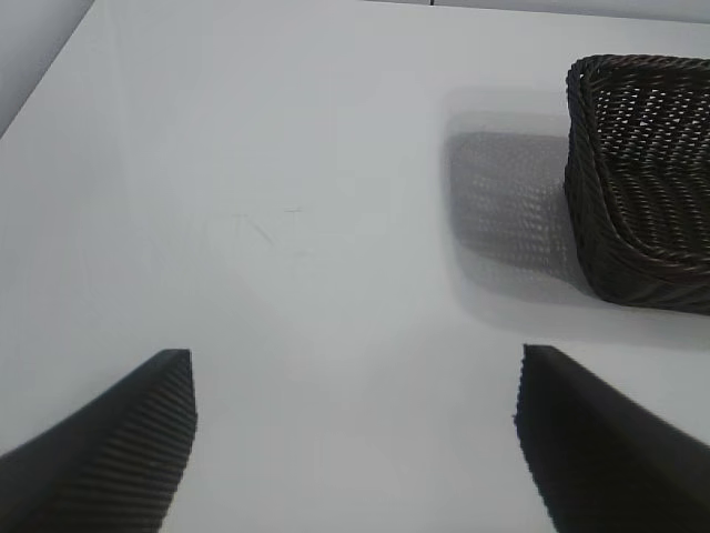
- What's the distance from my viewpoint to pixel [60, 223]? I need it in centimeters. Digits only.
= 43.6
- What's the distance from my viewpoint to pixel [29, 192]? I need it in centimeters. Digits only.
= 45.3
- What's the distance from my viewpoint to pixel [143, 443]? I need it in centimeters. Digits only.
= 9.5
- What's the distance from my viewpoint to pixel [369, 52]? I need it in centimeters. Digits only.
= 59.5
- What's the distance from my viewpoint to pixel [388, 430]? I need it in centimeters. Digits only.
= 35.4
